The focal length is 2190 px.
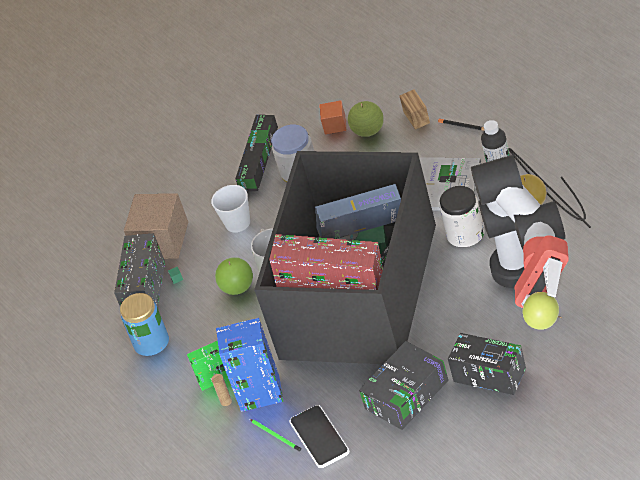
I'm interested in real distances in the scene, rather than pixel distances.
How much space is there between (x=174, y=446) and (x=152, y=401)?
13.4 cm

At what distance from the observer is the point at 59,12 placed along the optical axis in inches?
211.82

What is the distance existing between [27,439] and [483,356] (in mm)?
954

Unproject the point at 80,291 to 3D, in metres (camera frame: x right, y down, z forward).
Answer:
(-0.516, 0.111, 4.722)

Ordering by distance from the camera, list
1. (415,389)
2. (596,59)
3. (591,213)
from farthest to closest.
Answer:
(596,59) → (591,213) → (415,389)

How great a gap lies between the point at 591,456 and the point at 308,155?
2.912ft

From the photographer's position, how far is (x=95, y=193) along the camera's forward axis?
193.66 inches

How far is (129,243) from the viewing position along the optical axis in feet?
15.27

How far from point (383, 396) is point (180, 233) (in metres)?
0.71

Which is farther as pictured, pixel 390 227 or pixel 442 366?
pixel 390 227

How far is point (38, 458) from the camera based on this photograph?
174.39 inches

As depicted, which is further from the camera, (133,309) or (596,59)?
(596,59)

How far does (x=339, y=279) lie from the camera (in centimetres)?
427.0

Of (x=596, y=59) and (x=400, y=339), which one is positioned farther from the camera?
(x=596, y=59)

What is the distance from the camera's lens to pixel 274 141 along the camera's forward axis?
15.591 ft

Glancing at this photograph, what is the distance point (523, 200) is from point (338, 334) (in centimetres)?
45.7

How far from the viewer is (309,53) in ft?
16.69

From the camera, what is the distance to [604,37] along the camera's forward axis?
4916 mm

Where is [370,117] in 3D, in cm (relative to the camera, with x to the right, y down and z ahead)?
(11.1, -26.9, 480.8)

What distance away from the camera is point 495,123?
464.1 centimetres

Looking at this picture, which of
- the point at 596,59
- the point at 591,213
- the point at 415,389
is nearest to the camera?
the point at 415,389

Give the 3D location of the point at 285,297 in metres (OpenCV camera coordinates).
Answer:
(-0.068, 0.113, 4.313)

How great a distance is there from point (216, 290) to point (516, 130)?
2.448 ft
